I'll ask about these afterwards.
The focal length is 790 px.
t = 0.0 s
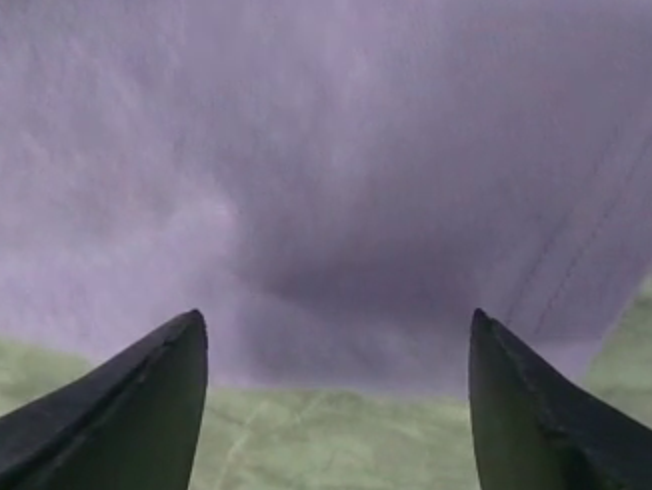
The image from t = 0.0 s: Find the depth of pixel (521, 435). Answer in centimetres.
9.9 centimetres

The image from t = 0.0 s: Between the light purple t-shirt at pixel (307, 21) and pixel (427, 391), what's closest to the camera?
the light purple t-shirt at pixel (307, 21)

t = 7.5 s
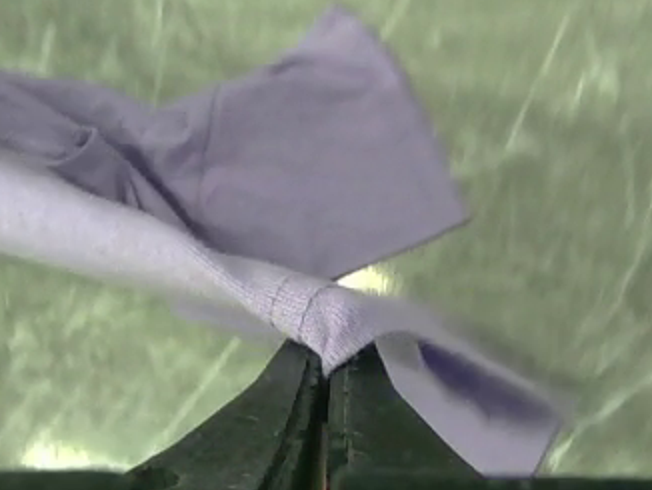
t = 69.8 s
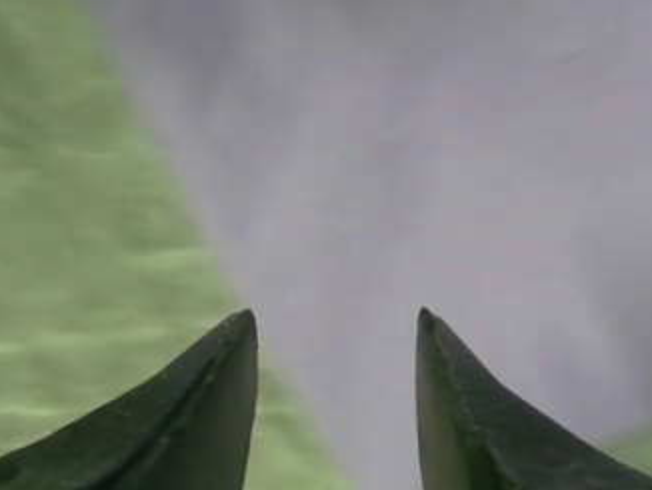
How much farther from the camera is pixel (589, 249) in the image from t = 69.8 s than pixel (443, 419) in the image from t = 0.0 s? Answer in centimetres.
5.1 centimetres

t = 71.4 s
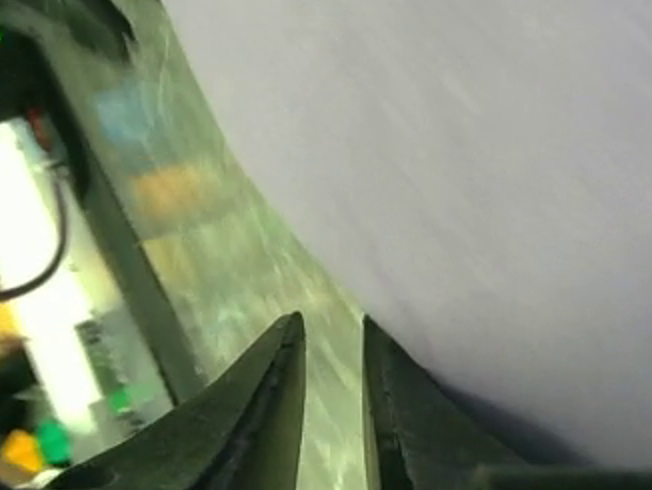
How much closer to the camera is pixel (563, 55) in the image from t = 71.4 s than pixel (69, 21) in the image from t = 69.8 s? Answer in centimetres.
23.4 centimetres

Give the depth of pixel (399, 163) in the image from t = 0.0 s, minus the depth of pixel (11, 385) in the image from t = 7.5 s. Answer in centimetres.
-44.1 centimetres

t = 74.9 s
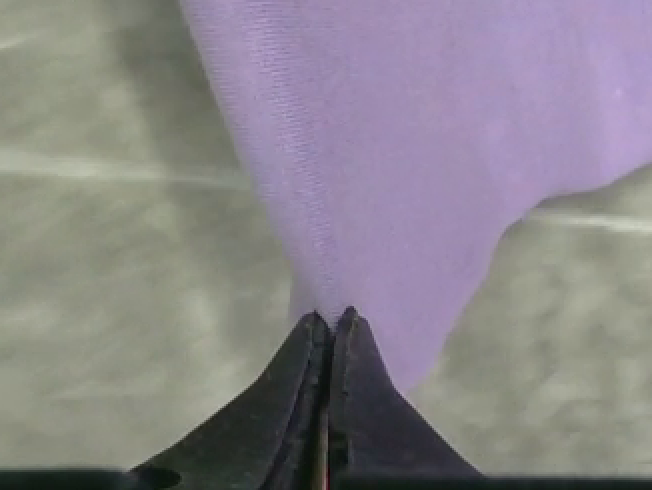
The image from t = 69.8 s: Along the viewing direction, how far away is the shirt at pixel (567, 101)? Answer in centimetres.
24.4 centimetres

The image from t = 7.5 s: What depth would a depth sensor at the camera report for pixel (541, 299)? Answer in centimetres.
49.2 centimetres

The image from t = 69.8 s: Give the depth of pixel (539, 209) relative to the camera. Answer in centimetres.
25.2 centimetres

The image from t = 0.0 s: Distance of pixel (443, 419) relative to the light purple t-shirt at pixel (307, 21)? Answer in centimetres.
10.5 centimetres

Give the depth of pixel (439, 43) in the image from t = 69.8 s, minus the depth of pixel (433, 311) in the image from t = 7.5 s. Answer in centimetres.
-25.4 centimetres

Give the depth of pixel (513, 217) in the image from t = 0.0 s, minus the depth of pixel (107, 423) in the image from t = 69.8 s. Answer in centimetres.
6.1 centimetres

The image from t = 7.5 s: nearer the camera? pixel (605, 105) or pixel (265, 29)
pixel (605, 105)

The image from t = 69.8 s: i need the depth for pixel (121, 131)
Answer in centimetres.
30.9 centimetres

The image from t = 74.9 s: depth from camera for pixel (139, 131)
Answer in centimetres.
25.4 centimetres

